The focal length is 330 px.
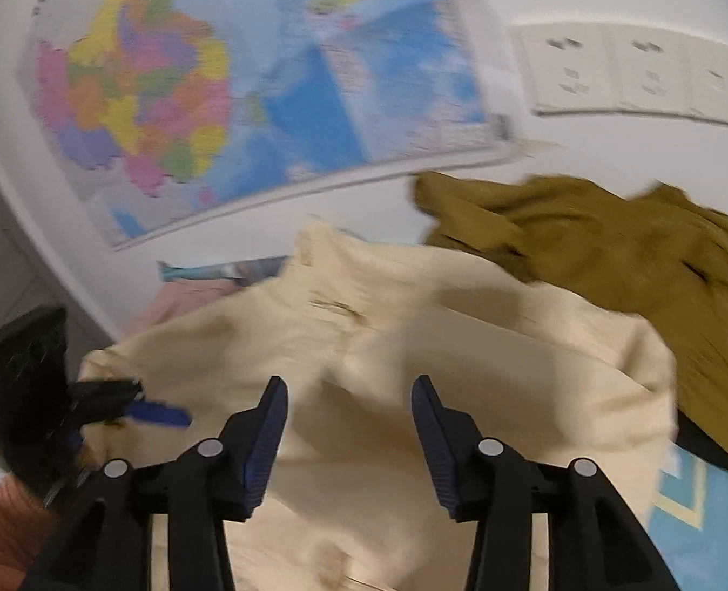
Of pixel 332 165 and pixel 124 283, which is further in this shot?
pixel 124 283

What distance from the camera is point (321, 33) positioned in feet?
0.80

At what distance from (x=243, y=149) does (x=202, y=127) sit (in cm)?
7.5

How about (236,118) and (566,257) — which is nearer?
(566,257)

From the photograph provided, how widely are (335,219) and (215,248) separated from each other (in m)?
0.26

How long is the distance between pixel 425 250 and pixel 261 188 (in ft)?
0.83

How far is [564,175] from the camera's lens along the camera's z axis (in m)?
0.24

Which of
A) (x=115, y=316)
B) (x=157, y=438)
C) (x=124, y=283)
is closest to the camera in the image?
(x=157, y=438)

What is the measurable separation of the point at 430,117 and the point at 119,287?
1069 mm

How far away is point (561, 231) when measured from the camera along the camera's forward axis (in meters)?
0.23

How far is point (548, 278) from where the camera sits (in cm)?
23.7

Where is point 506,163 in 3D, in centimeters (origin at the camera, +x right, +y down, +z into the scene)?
(13.6, -12.5, 27.7)

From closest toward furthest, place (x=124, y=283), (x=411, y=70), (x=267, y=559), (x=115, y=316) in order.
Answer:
(x=267, y=559) → (x=411, y=70) → (x=124, y=283) → (x=115, y=316)

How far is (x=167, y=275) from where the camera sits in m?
0.68

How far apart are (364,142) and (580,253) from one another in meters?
0.23

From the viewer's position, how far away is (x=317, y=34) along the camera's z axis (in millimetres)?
247

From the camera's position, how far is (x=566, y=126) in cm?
22.5

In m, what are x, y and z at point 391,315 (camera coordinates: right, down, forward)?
(0.025, 0.018, 0.300)

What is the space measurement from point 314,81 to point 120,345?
0.49 meters

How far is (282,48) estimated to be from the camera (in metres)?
0.27

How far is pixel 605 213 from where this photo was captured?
0.22 metres

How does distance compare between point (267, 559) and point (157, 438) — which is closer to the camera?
point (267, 559)

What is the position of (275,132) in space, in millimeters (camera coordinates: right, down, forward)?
(-100, -190, 343)
